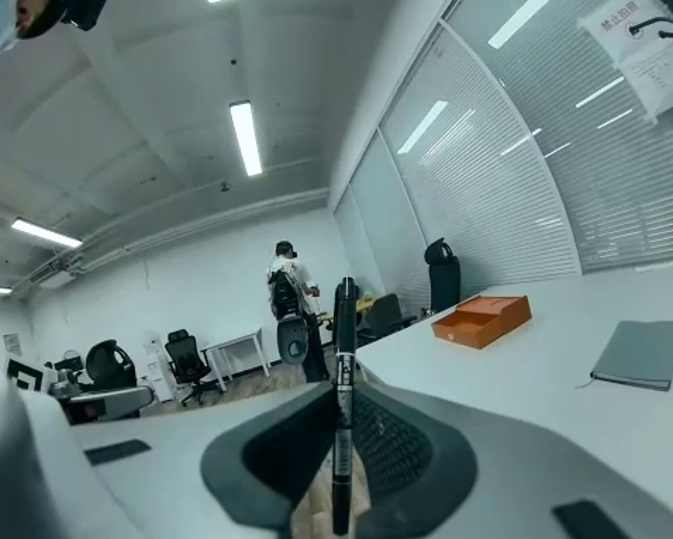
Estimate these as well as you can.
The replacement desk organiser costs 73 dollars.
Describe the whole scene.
A gripper holds a black pen upright in a white-walled office with desks, black office chairs and glass partitions fitted with blinds. An open orange box and a closed grey notebook lie on the white desk to the right. A person wearing a cap and a black backpack stands farther back in the room.
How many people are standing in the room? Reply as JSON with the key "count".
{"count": 1}
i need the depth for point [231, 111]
1.61 meters
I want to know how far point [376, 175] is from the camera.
2.16 meters
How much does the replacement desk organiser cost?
The replacement desk organiser costs 73 dollars.
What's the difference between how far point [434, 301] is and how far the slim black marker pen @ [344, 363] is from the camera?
1.43 meters
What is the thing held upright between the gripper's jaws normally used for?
It is normally used for writing or marking.
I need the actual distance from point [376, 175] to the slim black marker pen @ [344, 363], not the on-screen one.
2.34 meters
